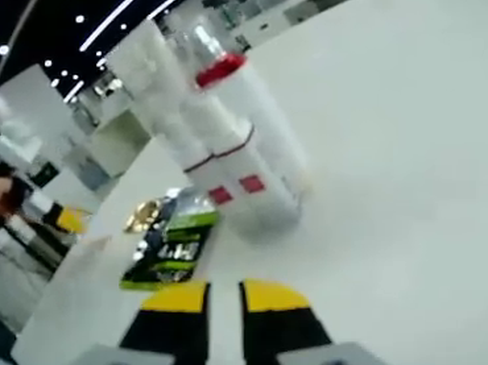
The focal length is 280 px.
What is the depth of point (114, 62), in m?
0.205
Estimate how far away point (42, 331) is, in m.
0.284
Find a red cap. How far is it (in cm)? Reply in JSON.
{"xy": [231, 62], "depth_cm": 18.1}
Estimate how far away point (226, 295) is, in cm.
19.0
